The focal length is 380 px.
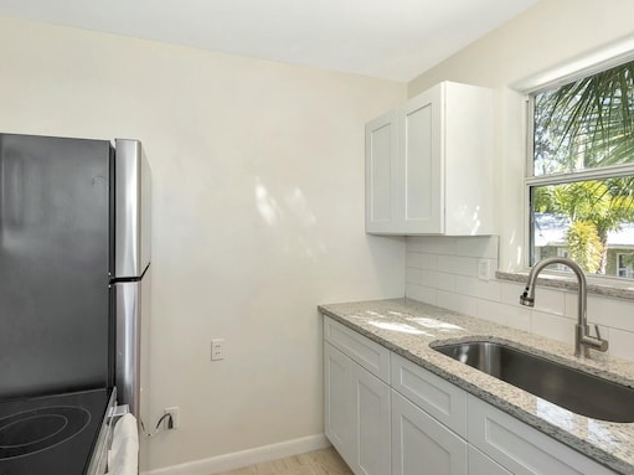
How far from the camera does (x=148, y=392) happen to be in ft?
6.06

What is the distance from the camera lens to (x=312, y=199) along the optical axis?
2.39m

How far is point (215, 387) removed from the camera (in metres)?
2.15

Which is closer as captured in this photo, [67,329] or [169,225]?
[67,329]

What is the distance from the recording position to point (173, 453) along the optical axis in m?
2.06

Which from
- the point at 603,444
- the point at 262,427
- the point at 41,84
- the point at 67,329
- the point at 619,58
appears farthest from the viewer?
the point at 262,427

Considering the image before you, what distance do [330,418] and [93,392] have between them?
1.44 meters

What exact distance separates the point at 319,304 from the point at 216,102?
1.35m

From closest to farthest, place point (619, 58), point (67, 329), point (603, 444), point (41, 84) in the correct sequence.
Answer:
1. point (603, 444)
2. point (67, 329)
3. point (619, 58)
4. point (41, 84)

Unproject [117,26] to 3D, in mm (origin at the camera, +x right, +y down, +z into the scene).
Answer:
(-1004, -1059, 1911)

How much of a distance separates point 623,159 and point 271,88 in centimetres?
177

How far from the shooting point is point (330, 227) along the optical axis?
8.00 ft

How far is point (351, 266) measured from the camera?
8.20 feet

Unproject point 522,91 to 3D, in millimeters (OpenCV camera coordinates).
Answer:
(1026, -729, 1930)

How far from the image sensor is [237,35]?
2.02 metres

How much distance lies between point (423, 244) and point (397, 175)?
0.55 m

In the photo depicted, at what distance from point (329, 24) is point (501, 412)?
1.83 m

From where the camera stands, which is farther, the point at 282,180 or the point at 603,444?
the point at 282,180

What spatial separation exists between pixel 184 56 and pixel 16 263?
143 cm

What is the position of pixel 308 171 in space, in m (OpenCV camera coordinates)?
(-0.06, -0.41, 2.38)

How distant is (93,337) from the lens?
1264 mm

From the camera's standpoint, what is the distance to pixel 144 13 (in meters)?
1.81
